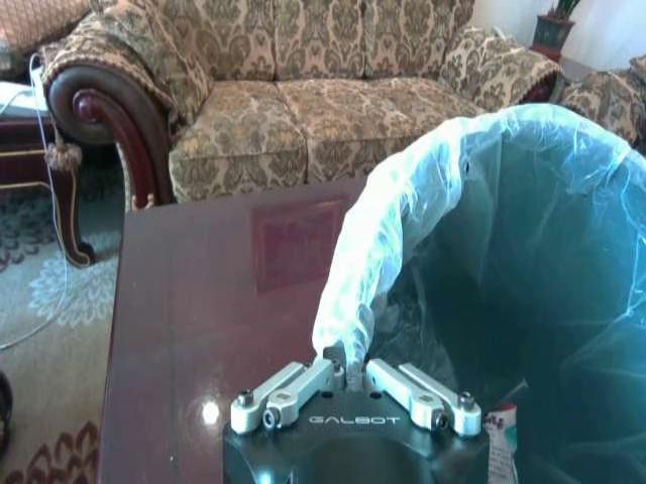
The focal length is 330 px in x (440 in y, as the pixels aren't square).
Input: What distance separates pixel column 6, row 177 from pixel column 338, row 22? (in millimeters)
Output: 1492 mm
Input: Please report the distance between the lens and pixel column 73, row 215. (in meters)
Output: 1.231 m
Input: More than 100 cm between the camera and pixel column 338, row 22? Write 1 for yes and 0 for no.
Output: 1
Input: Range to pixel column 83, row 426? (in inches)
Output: 38.0 in
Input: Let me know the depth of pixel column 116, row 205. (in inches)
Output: 63.3 in
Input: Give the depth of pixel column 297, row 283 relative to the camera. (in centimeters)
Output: 69.6 cm
